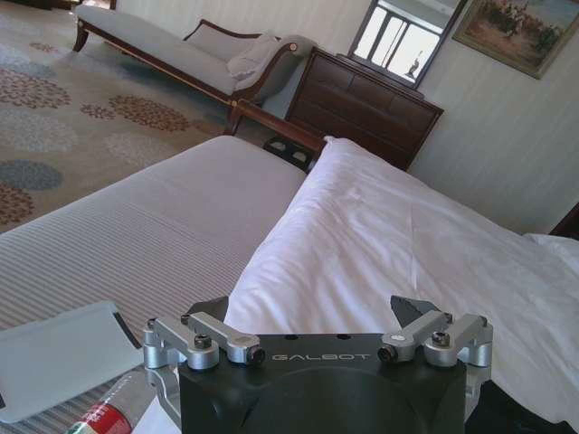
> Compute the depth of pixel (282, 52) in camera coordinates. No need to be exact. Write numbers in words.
two hundred sixty-eight centimetres
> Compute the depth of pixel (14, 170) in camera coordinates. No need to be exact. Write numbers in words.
one hundred fifty-one centimetres
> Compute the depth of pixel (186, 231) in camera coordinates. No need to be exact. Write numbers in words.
ninety-one centimetres
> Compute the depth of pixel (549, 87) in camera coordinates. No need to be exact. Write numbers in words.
two hundred ninety-eight centimetres
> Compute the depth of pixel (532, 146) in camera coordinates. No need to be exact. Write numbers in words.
three hundred eighteen centimetres
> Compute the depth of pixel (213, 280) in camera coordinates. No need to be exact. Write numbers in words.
eighty centimetres
